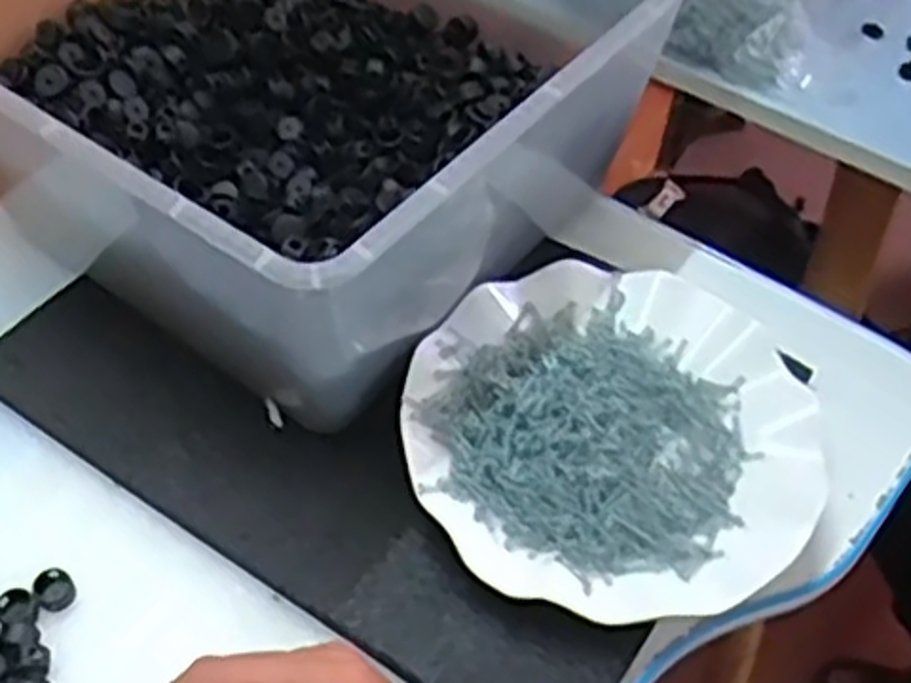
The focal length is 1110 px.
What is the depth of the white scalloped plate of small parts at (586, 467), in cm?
50.1
